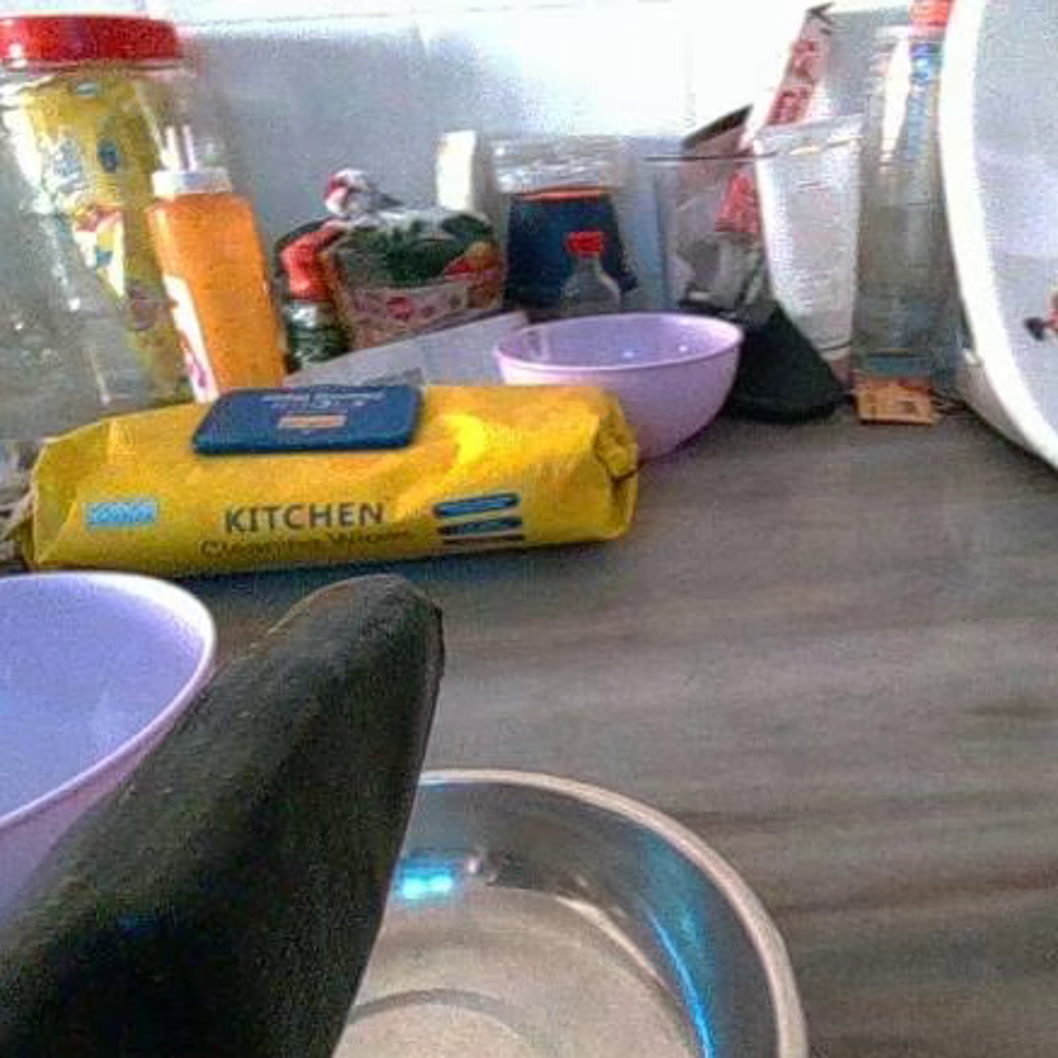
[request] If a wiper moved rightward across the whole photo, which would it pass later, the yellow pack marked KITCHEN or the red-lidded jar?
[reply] The yellow pack marked KITCHEN.
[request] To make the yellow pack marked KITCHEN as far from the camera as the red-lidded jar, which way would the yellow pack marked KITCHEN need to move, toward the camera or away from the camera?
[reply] Away from the camera.
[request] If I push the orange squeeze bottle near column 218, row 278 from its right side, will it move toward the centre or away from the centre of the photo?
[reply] Away from the centre.
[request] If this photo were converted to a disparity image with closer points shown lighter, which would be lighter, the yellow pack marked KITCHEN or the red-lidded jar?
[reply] The yellow pack marked KITCHEN.
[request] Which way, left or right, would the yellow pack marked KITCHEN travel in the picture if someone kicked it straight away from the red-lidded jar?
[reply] Right.
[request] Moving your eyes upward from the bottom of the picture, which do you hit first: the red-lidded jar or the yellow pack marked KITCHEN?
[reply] The yellow pack marked KITCHEN.
